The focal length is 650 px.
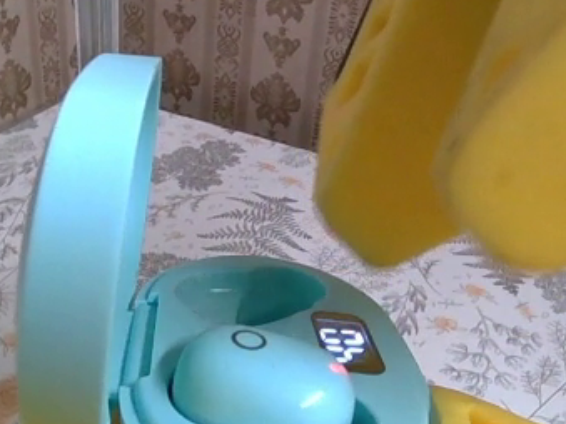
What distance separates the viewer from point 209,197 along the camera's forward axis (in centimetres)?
64.6

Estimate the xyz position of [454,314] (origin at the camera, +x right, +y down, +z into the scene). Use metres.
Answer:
(0.139, 0.083, 0.535)

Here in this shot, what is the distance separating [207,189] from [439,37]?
56.4 centimetres

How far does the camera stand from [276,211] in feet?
2.103

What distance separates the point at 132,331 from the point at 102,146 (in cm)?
3.7

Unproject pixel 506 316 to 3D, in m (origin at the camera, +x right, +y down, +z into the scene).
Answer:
(0.183, 0.085, 0.541)

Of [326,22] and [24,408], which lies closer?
[24,408]

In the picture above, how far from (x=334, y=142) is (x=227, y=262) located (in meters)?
0.027

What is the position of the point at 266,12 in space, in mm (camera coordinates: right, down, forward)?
(-20, -238, 768)

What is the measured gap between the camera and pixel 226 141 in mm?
754

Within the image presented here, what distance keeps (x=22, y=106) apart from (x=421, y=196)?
77.9 cm

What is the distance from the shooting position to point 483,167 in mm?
61

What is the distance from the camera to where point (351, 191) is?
102 mm

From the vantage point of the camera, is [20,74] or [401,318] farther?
[20,74]

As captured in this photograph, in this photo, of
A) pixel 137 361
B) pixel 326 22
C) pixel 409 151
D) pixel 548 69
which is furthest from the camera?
pixel 326 22

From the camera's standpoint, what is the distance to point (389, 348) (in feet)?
0.300

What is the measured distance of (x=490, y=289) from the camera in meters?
0.569

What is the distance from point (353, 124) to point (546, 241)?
4.6 centimetres

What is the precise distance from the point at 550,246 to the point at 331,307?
43 mm

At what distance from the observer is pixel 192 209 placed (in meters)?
0.625

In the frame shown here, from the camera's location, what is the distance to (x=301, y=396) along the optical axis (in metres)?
0.071

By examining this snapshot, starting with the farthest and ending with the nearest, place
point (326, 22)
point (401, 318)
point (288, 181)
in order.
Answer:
point (326, 22) > point (288, 181) > point (401, 318)

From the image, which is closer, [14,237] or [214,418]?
[214,418]
